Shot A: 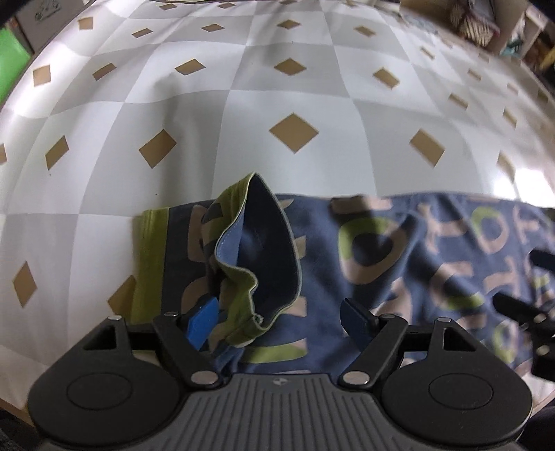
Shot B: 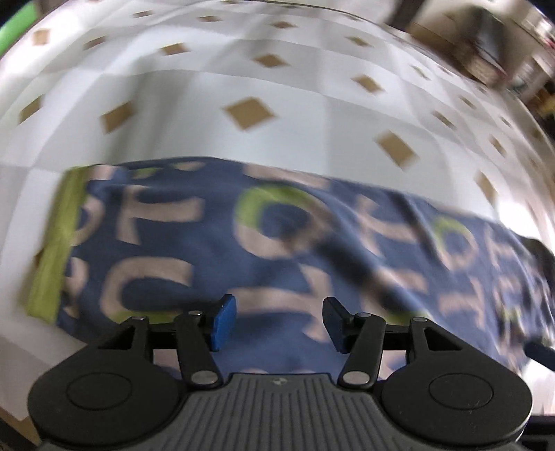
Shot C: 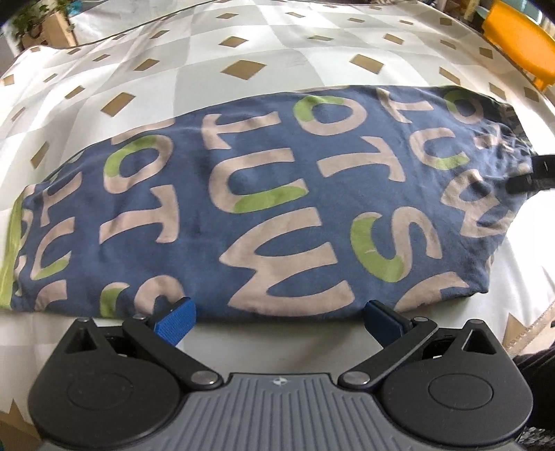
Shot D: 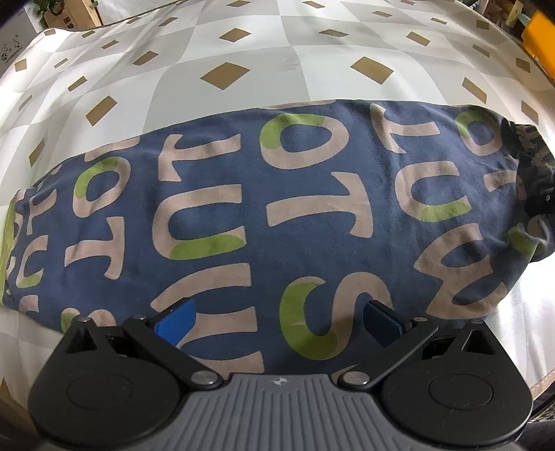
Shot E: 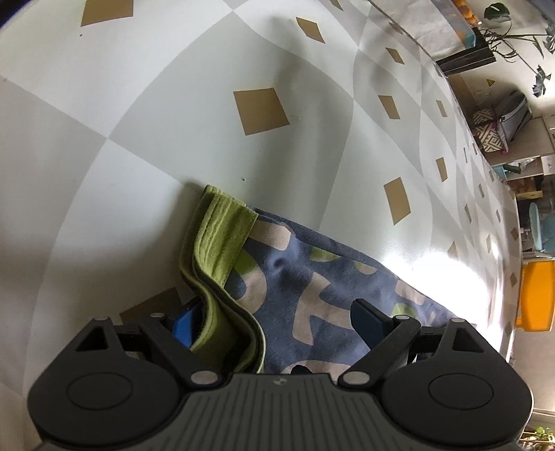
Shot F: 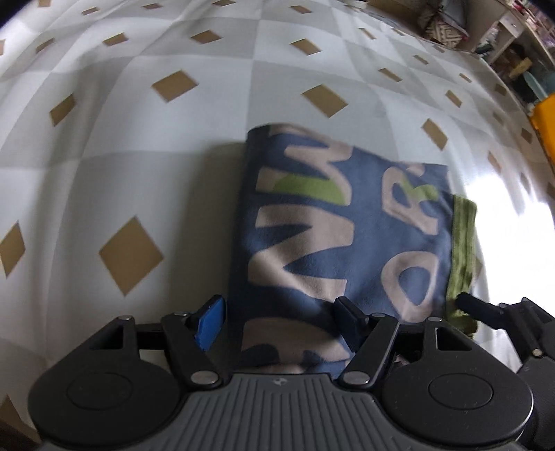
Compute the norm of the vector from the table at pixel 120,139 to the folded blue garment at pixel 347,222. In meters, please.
0.218 m
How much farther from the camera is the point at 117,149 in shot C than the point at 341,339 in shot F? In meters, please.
0.069 m
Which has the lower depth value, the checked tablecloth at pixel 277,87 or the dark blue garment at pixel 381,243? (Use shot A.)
the dark blue garment
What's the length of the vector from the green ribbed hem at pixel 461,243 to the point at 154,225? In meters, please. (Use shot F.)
0.282 m
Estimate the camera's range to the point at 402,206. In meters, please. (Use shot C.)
0.187 m
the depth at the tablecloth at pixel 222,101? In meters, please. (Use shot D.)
0.227 m
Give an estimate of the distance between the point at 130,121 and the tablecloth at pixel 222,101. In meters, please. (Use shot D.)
0.108 m
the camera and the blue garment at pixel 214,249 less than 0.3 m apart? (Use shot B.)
yep
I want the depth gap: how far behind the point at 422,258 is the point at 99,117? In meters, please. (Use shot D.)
0.074 m
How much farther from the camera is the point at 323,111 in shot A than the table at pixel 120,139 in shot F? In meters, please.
0.085 m
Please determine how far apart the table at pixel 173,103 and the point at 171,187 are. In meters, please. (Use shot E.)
0.062 m
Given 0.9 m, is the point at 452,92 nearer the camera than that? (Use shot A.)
yep
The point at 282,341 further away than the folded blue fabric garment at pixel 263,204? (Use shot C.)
nope
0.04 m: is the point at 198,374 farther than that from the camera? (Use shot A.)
yep
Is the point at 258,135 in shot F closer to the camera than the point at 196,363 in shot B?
nope
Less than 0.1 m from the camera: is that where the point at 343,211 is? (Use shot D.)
nope
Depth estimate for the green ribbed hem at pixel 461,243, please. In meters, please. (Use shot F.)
0.214 m
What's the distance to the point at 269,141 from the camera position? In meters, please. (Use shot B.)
0.235 m
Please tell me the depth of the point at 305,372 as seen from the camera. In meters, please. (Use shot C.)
0.144 m
